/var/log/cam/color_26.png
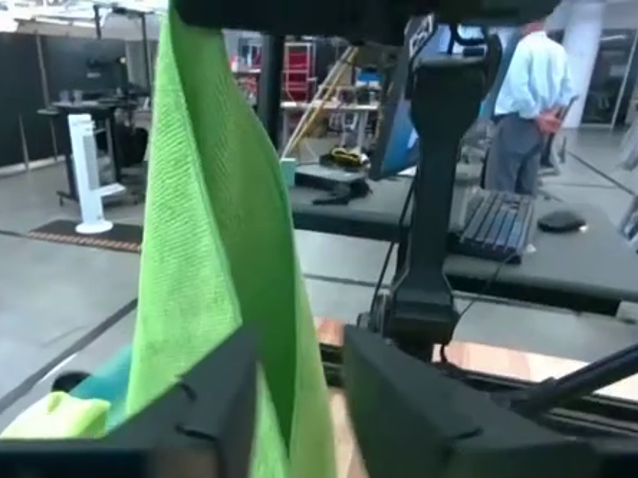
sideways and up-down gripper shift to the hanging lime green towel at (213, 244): Left 0.9 inches; up 0.5 inches.
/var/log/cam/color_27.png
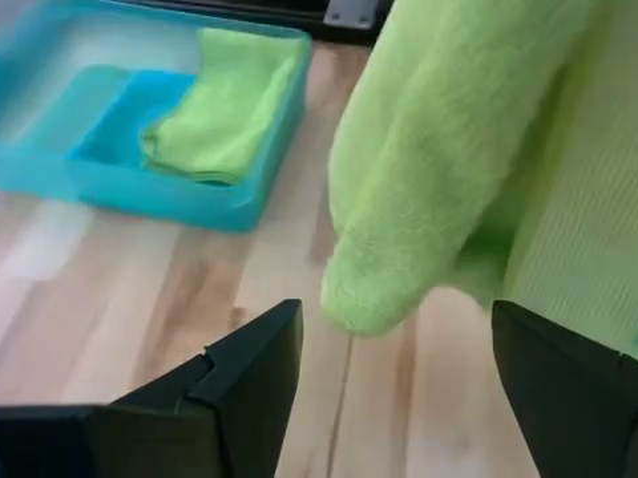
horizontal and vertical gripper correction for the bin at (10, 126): Left 12.2 inches; up 1.0 inches.
